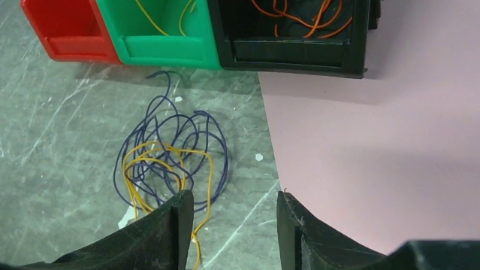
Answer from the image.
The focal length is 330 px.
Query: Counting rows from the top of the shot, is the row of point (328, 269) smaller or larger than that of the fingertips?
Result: The row number is larger for point (328, 269).
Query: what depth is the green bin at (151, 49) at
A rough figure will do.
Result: Maybe 311 mm.
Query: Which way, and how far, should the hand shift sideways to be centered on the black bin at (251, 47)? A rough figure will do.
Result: That's 9 mm right.
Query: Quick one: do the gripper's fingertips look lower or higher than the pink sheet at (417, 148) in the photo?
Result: In the photo, the gripper's fingertips appear lower than the pink sheet at (417, 148).
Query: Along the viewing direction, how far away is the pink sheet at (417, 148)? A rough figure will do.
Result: About 239 mm from the camera.
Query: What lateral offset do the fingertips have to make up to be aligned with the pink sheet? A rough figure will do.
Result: Roughly 131 mm right for the pink sheet.
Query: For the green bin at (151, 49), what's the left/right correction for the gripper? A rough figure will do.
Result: For the green bin at (151, 49): 87 mm left.
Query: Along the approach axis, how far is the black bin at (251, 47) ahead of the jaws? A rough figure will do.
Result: 157 mm.
